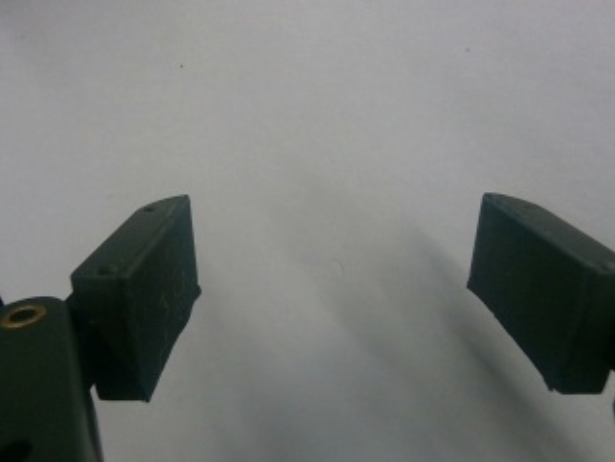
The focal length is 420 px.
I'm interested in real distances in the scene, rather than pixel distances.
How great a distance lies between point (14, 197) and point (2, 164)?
0.019 metres

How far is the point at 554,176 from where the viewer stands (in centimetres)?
12.6

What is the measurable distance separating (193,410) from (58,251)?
0.266 feet

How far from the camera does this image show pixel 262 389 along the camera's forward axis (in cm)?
12.6

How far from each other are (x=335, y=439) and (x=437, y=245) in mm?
64

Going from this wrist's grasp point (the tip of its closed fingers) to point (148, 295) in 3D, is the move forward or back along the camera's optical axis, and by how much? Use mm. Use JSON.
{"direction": "back", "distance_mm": 37}

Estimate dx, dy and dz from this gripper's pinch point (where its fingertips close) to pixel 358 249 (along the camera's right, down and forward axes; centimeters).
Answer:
(0.8, -0.1, 2.1)

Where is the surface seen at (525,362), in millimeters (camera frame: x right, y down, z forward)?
(59, 36, 113)

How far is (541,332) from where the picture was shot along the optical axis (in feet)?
0.256

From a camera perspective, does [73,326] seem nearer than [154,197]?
Yes

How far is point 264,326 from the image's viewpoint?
0.433 ft

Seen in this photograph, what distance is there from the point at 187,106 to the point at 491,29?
0.116 m

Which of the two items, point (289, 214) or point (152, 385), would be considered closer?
point (152, 385)

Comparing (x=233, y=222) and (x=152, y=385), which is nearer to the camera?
(x=152, y=385)

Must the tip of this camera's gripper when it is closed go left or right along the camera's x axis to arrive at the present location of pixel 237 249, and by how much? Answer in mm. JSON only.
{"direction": "left", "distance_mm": 32}

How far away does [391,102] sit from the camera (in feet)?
0.480

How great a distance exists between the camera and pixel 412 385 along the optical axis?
0.118 meters

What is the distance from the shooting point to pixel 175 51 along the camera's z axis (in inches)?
6.91

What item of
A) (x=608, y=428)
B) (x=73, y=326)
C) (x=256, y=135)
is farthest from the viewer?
(x=256, y=135)

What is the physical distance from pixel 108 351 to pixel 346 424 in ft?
0.244

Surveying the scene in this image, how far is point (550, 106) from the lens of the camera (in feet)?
0.437

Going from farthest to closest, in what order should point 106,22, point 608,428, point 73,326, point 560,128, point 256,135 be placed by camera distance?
point 106,22
point 256,135
point 560,128
point 608,428
point 73,326

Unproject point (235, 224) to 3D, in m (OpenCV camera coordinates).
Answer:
(-0.025, -0.002, 0.145)

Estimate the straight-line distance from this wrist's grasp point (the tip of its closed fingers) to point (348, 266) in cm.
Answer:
2.1

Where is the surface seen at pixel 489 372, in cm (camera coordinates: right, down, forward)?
(5.0, 3.9, 11.4)

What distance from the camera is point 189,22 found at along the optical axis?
179 millimetres
